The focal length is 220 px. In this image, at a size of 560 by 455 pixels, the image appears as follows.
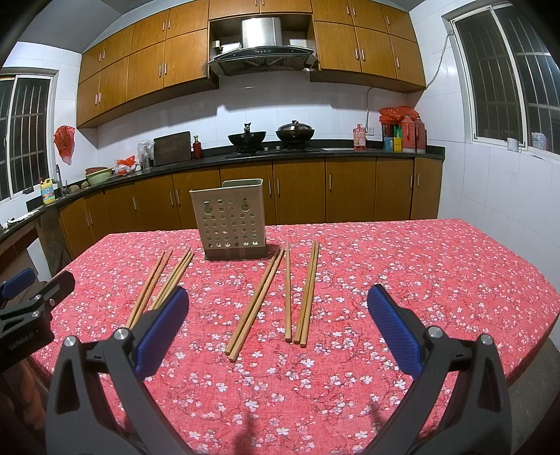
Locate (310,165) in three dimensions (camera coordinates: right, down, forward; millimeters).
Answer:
(227, -447, 1484)

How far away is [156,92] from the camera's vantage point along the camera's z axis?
1.39 meters

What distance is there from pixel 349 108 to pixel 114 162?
265.2 centimetres

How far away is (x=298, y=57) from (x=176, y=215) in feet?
5.40

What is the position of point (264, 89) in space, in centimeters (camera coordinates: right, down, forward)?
(-14.5, -133.3, 174.8)

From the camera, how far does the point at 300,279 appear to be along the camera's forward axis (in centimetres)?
34.4

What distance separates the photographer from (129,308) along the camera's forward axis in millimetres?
271

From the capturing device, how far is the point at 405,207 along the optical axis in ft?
5.37

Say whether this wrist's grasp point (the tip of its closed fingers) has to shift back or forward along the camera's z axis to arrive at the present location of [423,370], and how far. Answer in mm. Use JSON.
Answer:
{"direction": "back", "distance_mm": 83}

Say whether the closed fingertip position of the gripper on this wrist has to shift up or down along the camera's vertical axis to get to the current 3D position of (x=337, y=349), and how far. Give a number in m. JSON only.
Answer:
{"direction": "down", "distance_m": 0.101}

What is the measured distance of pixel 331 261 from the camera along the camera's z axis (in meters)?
0.39

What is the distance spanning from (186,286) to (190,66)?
1.84 metres

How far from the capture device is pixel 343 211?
162.4 centimetres

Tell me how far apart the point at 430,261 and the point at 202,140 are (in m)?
2.08

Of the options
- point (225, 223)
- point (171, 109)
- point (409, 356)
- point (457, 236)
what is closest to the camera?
point (409, 356)

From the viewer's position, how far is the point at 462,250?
1.221 feet

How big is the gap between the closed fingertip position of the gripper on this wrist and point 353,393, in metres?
0.15

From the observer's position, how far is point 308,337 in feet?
0.76

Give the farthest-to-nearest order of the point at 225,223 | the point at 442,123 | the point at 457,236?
the point at 442,123, the point at 457,236, the point at 225,223

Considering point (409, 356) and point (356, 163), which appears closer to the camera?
point (409, 356)

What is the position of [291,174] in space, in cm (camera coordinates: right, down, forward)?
(8.4, -38.1, 150.1)

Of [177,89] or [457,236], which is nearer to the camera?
[457,236]

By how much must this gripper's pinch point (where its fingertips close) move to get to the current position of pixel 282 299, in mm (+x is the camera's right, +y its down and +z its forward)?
(3, 66, 172)

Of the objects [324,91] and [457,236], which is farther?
[324,91]

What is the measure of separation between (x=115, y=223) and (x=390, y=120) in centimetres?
279.3

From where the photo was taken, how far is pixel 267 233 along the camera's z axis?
0.53m

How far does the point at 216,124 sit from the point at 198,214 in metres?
1.82
